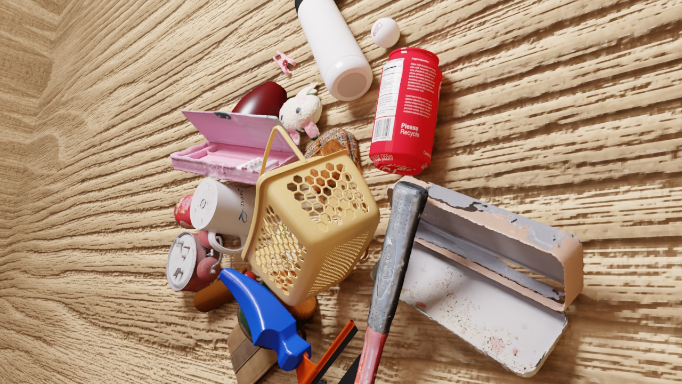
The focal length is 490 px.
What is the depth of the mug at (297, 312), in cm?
67.6
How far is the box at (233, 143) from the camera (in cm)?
79.5
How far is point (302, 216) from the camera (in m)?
0.546
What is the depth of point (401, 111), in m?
0.560
